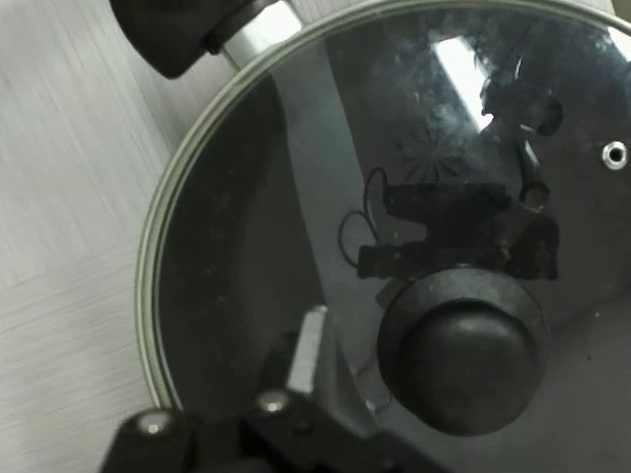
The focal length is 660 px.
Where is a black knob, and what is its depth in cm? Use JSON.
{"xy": [464, 325], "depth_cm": 21.0}
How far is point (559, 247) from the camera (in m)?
0.237
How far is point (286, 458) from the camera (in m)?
0.102
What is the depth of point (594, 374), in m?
0.245
